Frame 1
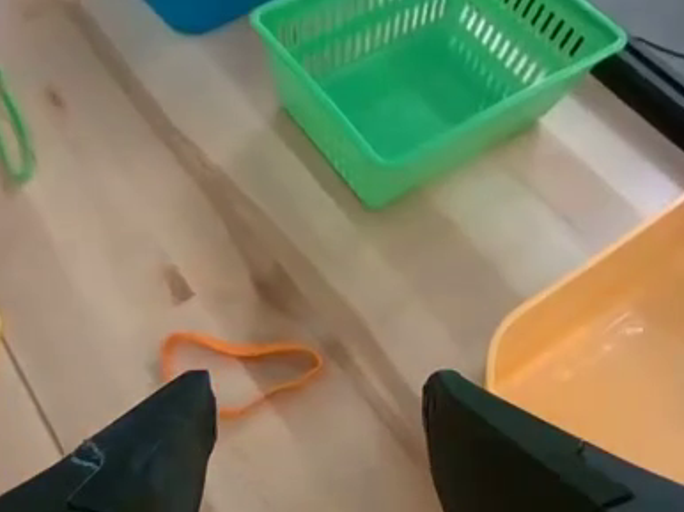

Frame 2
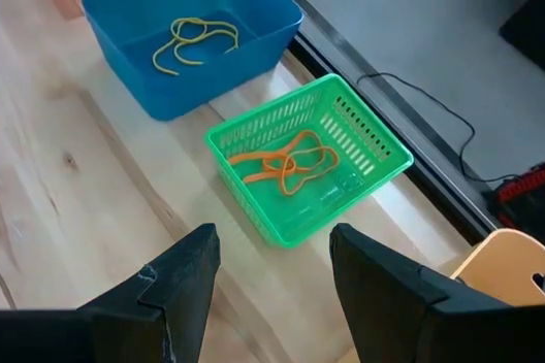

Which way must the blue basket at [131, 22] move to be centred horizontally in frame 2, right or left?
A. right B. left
A.
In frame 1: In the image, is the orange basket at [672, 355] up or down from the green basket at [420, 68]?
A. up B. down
B.
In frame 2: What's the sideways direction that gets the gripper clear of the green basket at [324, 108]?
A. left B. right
A.
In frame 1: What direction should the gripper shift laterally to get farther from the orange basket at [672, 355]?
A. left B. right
A.
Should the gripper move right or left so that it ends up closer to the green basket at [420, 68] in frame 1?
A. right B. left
A.
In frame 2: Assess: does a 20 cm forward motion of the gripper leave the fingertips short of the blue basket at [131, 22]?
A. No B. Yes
B.
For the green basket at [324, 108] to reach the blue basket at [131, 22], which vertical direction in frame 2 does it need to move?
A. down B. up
B.
